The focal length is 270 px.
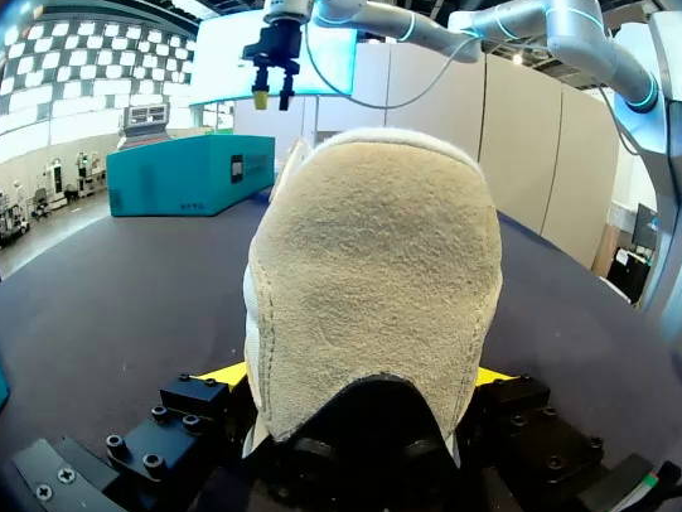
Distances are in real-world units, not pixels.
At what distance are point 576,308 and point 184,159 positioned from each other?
0.59 meters

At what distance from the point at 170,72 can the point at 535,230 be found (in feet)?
18.81

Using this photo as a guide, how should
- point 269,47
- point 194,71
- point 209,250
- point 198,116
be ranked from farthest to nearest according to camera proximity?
point 198,116 → point 194,71 → point 269,47 → point 209,250

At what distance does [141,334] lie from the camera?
0.15 meters

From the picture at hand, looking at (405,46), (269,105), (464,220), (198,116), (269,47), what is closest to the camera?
(464,220)

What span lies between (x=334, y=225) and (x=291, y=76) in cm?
55.4

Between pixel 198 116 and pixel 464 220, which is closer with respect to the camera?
pixel 464 220

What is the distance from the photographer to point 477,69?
5.217 ft

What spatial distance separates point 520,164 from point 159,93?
511.4 cm

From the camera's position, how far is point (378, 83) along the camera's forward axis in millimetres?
1904

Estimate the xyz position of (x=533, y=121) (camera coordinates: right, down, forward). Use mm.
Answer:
(1635, -1181, 1634)

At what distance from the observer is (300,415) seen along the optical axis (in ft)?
0.21

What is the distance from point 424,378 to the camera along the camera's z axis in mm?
63

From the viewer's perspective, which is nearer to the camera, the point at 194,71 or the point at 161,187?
the point at 161,187

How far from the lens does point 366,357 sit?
0.06 metres

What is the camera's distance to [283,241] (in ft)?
0.22

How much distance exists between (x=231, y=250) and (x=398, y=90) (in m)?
2.19

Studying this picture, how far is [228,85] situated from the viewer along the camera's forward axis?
49.90 inches

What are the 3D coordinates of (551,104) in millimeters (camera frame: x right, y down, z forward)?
(1824, -1372, 1508)

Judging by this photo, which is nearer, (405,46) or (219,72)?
(219,72)

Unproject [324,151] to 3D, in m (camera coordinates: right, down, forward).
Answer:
(-0.004, -0.026, 0.064)

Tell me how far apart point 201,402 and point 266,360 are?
0.090 feet

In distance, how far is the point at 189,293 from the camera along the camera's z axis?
0.673 feet
